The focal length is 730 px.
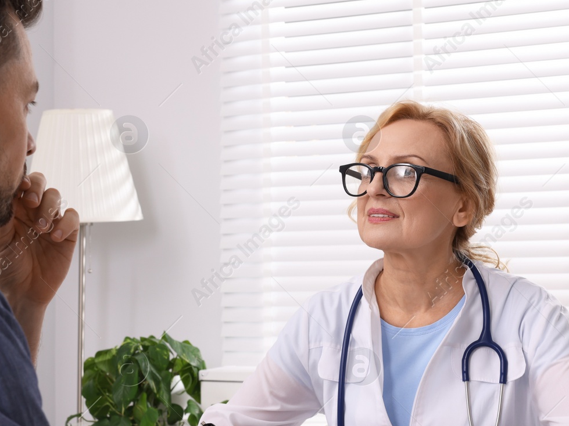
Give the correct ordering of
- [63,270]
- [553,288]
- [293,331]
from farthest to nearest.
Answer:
[553,288] > [293,331] > [63,270]

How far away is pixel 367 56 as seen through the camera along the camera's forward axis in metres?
2.99

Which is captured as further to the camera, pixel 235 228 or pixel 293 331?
pixel 235 228

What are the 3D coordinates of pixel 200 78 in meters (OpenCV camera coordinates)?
(-0.36, -0.58, 3.19)

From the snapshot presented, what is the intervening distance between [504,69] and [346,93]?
61cm

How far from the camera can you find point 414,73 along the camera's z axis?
2944mm

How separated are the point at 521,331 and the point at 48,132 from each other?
6.40 ft

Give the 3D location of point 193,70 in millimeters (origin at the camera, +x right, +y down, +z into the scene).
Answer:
(-394, -617, 3200)

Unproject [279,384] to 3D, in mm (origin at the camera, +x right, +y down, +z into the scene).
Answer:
(-11, 408, 1726)

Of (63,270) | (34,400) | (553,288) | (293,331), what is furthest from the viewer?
(553,288)

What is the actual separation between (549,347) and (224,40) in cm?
207

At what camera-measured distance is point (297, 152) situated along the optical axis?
9.99 ft

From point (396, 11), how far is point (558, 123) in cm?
76

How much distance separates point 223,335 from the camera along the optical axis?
3.09m

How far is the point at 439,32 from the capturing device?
9.59 feet

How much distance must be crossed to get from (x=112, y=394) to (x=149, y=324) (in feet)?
1.88

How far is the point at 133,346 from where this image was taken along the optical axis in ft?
8.66

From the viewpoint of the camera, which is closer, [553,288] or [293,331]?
[293,331]

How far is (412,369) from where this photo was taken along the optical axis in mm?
1710

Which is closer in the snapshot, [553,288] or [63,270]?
[63,270]

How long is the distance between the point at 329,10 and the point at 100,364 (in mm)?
1684

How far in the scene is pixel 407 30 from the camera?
2962 millimetres

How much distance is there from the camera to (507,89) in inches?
112
